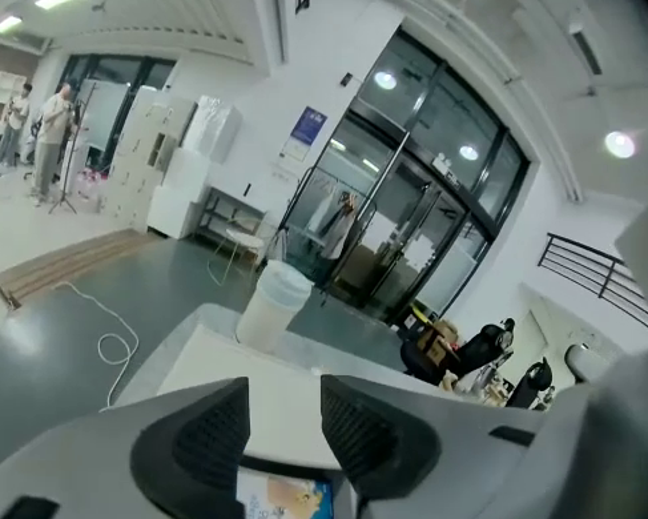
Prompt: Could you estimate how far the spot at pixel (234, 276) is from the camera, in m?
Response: 2.02

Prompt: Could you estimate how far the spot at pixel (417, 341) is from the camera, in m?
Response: 3.24

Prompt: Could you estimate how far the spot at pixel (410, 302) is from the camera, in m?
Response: 3.46

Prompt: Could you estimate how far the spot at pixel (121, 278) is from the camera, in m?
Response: 1.02

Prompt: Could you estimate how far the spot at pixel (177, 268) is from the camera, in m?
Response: 1.53

